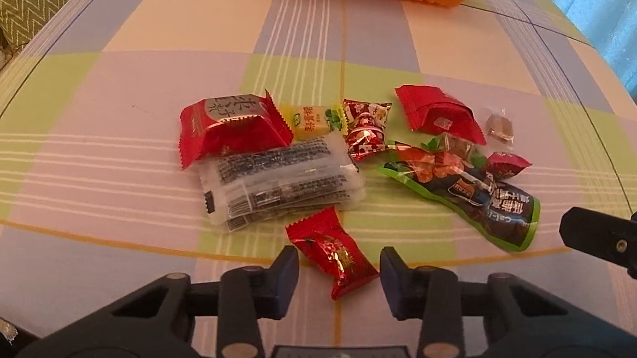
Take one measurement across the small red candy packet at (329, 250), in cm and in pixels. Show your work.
Real size ≈ 4.4 cm
Endpoints: (307, 217), (356, 289)
Apparent size = √((356 - 307)² + (289 - 217)²) = 87 px
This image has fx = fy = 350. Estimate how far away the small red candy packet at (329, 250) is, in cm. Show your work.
Distance from the camera = focal length × real size / apparent size = 350 × 4.4 / 87 = 17.7 cm
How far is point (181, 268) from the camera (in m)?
0.16
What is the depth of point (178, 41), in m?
0.26
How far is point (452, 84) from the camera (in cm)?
28.9
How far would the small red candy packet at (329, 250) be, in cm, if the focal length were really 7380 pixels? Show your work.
Distance from the camera = focal length × real size / apparent size = 7380 × 4.4 / 87 = 373.2 cm
